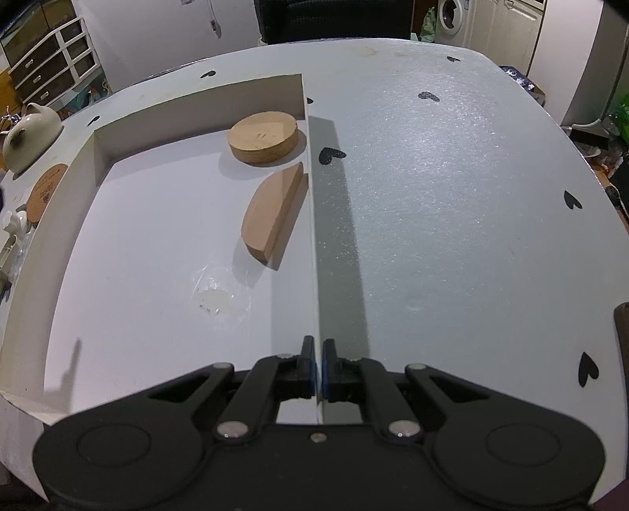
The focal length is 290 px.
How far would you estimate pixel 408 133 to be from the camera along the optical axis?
0.262 m

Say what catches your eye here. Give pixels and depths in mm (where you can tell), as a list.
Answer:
- table (452, 197): 219 mm
- wooden disc (262, 136): 243 mm
- tray wall (313, 252)

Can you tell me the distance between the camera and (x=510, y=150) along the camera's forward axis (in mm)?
248

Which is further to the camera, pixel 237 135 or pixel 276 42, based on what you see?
pixel 276 42

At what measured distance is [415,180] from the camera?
9.03 inches

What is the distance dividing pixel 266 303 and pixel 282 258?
34 millimetres

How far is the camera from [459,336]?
0.547ft

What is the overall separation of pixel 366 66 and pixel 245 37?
2.710 feet

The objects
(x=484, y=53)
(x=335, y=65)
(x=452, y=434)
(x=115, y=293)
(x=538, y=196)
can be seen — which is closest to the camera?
(x=452, y=434)

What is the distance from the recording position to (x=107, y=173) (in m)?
0.276

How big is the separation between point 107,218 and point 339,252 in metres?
0.238

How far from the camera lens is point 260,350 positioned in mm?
171

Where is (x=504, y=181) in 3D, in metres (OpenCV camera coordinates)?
(0.172, -0.086, 0.227)

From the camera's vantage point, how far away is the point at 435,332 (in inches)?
6.67

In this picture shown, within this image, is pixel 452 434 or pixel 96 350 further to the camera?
pixel 96 350

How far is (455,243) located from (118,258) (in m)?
0.276

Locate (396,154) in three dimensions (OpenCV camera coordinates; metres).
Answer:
(0.069, -0.108, 0.246)

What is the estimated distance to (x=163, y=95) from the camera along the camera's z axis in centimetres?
36.8
